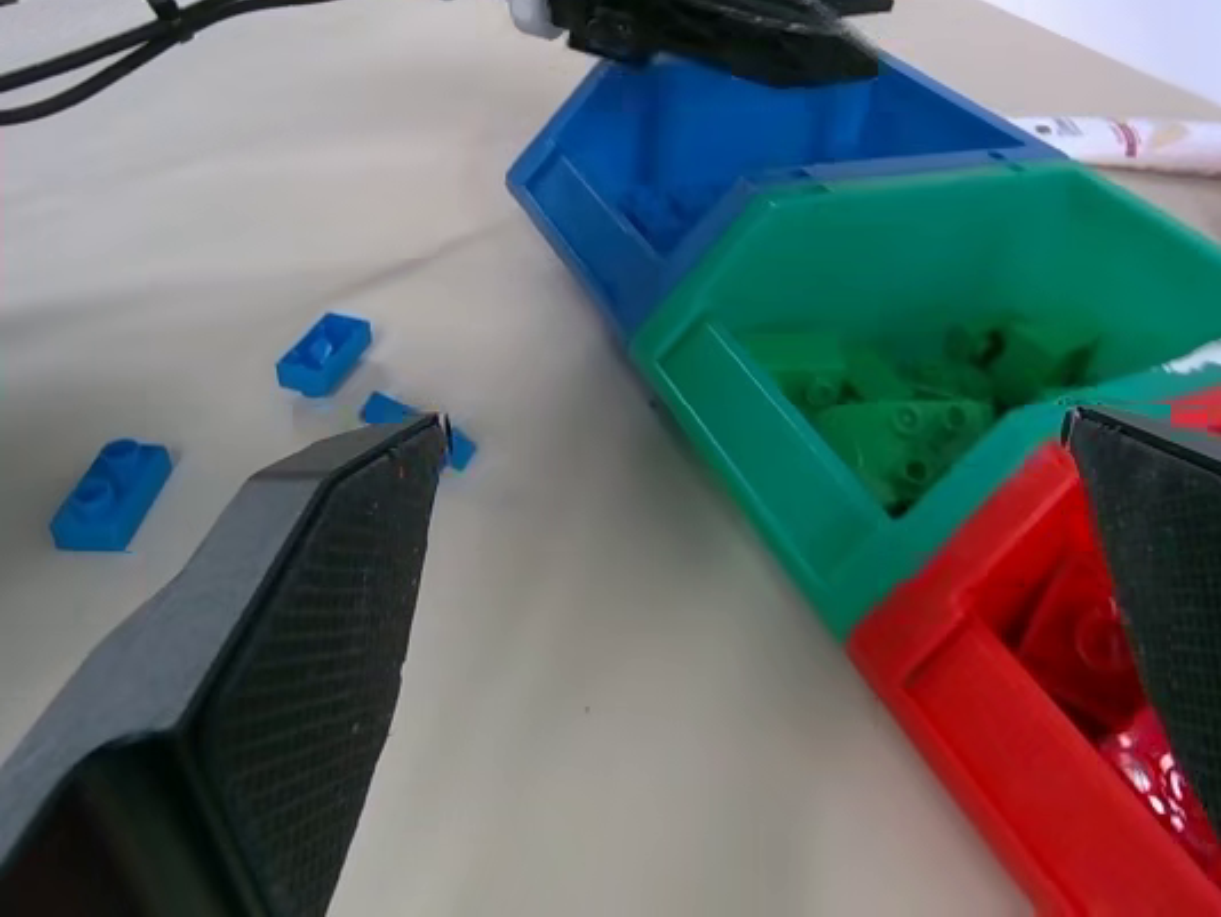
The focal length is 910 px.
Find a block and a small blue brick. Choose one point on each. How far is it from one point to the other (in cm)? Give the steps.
Block: at (465, 449), depth ≈ 27.0 cm
Small blue brick: at (99, 517), depth ≈ 22.4 cm
Gap in the image plane ≈ 8.1 cm
Depth gap = 27.0 − 22.4 = 4.6 cm
Total distance = √(gap in the image plane² + depth gap²) = √(8.1² + 4.6²) = 9.3 cm
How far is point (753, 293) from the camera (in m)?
0.276
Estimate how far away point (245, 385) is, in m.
0.286
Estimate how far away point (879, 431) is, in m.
0.260
